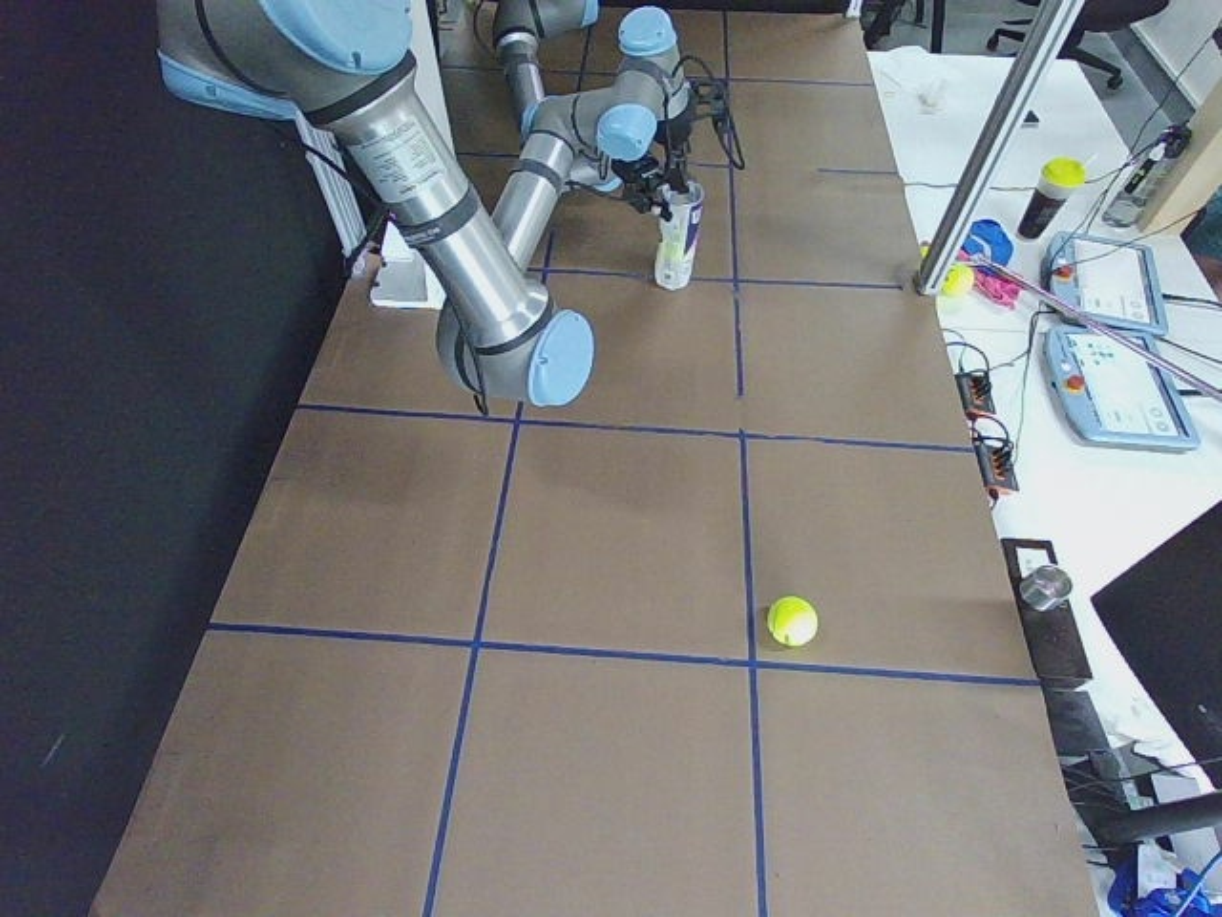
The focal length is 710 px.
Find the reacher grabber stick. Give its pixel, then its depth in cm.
(1215, 390), 138.6 cm
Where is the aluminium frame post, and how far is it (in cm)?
(1047, 37), 102.6 cm
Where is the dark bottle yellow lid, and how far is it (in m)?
(1060, 174), 1.561 m
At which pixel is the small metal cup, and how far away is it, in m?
(1045, 587), 1.081 m
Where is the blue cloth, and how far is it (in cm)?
(984, 237), 167.4 cm
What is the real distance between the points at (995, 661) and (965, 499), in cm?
27.1
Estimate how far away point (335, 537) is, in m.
1.120
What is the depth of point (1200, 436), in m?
1.340
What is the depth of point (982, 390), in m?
1.369
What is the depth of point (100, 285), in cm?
86.8
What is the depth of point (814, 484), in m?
1.181
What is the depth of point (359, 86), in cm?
60.0
